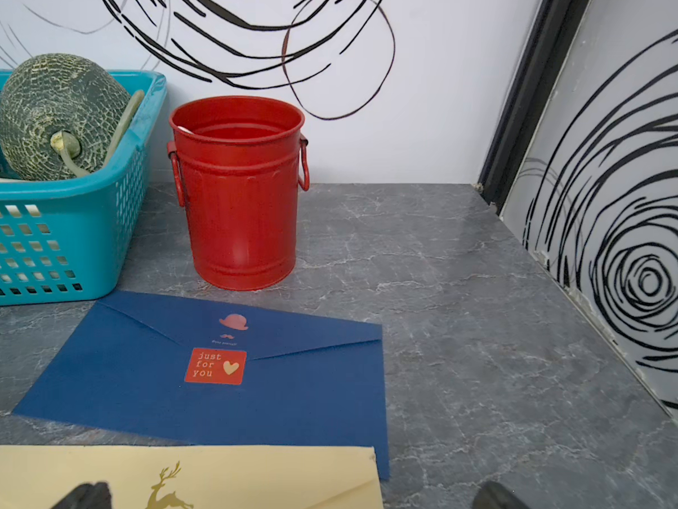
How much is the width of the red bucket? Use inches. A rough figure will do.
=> Around 4 inches.
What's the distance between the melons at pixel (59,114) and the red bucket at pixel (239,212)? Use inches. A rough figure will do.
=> Around 7 inches.
